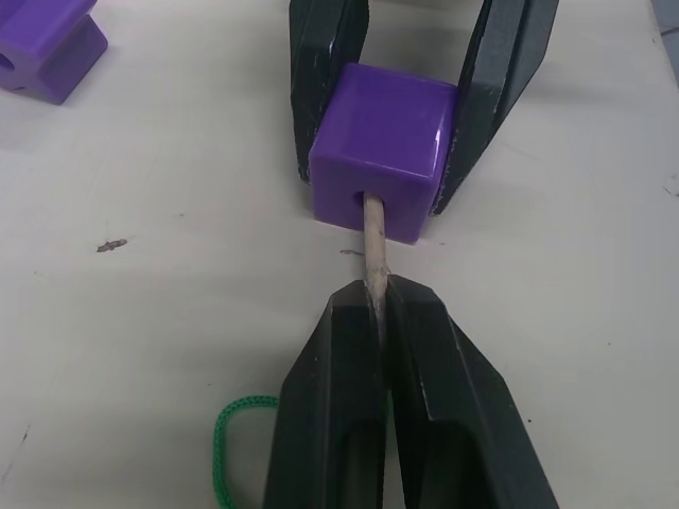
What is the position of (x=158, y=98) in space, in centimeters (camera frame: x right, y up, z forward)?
(-5.6, 4.8, 12.8)

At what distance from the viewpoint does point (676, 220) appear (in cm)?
11.6

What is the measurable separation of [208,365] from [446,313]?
0.175 feet

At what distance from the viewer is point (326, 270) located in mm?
105

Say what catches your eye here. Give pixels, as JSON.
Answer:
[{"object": "lace", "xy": [373, 239]}]

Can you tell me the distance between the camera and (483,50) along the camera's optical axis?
91 millimetres

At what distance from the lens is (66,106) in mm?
125

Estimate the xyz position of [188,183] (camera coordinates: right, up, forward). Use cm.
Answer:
(-4.1, 1.9, 11.5)

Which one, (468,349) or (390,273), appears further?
(390,273)

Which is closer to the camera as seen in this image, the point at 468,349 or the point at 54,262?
the point at 468,349

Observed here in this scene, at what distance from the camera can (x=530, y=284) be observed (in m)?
0.105

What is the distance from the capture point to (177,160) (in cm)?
11.8

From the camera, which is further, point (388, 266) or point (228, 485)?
point (388, 266)

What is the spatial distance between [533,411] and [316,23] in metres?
0.100

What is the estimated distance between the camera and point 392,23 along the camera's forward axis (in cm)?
14.7

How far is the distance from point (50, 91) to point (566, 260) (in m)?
0.151

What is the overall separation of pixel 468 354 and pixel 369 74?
6.7 cm

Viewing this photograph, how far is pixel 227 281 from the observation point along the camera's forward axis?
0.336 feet
